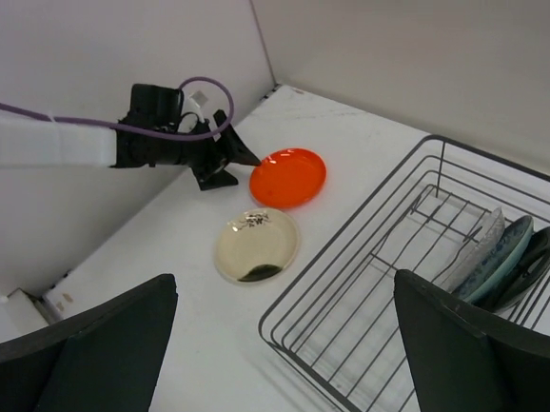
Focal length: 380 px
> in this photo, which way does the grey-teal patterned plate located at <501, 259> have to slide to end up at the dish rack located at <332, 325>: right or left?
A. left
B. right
A. left
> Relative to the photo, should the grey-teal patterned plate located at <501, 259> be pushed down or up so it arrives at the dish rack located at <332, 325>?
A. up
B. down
B. down
